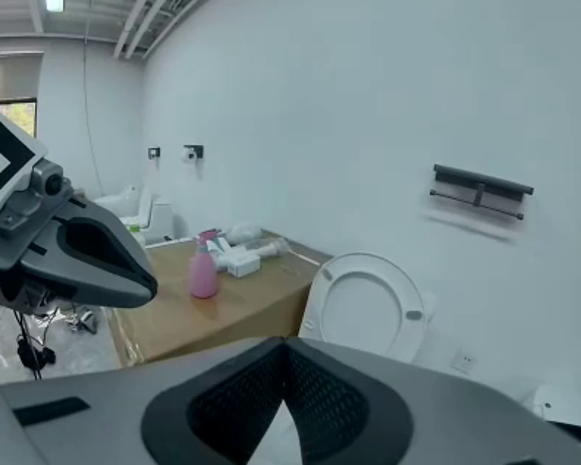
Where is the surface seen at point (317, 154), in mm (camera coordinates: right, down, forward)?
(122, -348, 952)

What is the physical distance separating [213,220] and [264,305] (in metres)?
1.192

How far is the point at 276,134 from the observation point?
1089mm

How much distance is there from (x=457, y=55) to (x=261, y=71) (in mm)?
974

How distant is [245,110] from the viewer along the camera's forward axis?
121.8 cm

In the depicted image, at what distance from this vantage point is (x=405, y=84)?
0.651 meters

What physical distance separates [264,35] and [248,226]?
1113 mm

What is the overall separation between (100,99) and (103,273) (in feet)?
13.076

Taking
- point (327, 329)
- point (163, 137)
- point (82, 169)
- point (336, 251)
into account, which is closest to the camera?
point (327, 329)

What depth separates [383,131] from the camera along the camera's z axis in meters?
0.745

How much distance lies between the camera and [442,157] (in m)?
0.633

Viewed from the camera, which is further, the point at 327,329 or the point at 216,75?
the point at 216,75

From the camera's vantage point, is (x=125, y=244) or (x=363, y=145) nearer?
(x=125, y=244)

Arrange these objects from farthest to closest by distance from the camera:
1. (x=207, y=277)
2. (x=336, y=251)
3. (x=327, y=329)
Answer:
(x=336, y=251)
(x=327, y=329)
(x=207, y=277)

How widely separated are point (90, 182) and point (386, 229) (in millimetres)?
3858

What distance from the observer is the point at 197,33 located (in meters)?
1.494

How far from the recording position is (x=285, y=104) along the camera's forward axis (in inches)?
40.06

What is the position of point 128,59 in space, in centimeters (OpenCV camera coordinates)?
(-249.3, -267.2, 239.1)

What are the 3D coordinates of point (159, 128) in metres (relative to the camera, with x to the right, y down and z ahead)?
(-1.575, -1.251, 2.268)

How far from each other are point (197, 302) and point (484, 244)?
35.90 inches

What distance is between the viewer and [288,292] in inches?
27.58

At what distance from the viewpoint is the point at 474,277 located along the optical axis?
2.021 ft

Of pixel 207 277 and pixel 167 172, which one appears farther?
pixel 167 172
